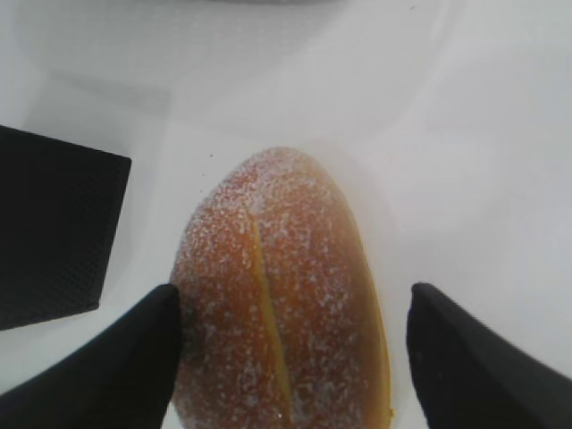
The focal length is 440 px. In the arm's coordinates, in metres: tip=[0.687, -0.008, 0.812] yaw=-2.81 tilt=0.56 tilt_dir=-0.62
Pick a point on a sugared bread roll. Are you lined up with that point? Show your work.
Sugared bread roll: at (278, 313)
Spot straight below the gripper: (295, 315)
Error right in the image ≈ 0.000 m
Error up in the image ≈ 0.003 m
Image right, in the arm's axes = (cos(yaw), sin(yaw)) = (cos(-2.81), sin(-2.81)) = (-0.946, -0.326)
Image up, in the arm's axes = (-sin(yaw), cos(yaw)) = (0.326, -0.946)
Move = error right · image right + error up · image up = 0.000 · (-0.946, -0.326) + 0.003 · (0.326, -0.946) = (0.001, -0.003) m
Target = tip + move = (0.687, -0.008) + (0.001, -0.003) = (0.688, -0.011) m
Distance to move = √(0.001² + (-0.003)²) = 0.003 m
Lined up (within 0.02 m)? 0.003 < 0.02, so yes
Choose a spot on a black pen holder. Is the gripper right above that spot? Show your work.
Black pen holder: at (45, 224)
Spot straight below the gripper: (295, 315)
Error right in the image ≈ -0.107 m
Error up in the image ≈ 0.025 m
Image right, in the arm's axes = (cos(yaw), sin(yaw)) = (cos(-2.81), sin(-2.81)) = (-0.946, -0.326)
Image up, in the arm's axes = (-sin(yaw), cos(yaw)) = (0.326, -0.946)
Move = error right · image right + error up · image up = -0.107 · (-0.946, -0.326) + 0.025 · (0.326, -0.946) = (0.109, 0.011) m
Target = tip + move = (0.687, -0.008) + (0.109, 0.011) = (0.796, 0.003) m
Distance to move = √(0.109² + 0.011²) = 0.110 m
Lined up (within 0.02 m)? 0.110 ≥ 0.02, so no
